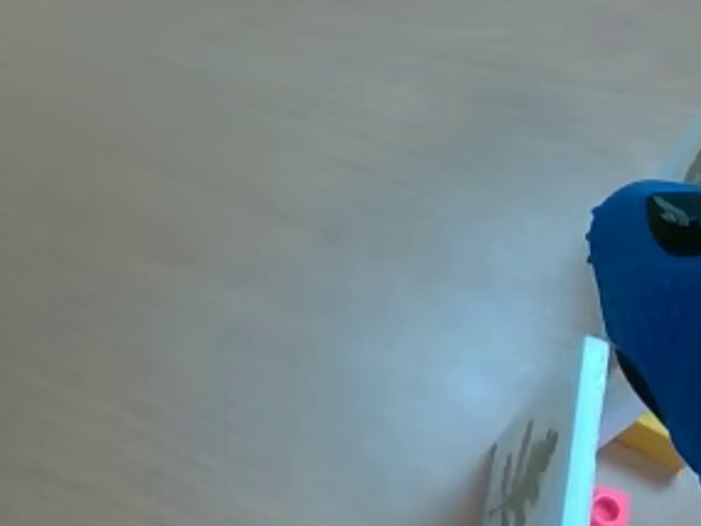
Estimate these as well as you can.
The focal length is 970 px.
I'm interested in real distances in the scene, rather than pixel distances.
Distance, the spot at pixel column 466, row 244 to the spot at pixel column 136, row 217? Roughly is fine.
~12 cm
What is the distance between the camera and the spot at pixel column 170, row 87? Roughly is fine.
~36 cm
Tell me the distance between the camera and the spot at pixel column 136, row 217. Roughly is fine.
~34 cm
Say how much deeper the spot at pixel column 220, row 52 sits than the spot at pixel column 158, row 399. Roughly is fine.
~6 cm
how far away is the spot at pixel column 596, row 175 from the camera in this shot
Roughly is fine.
~37 cm
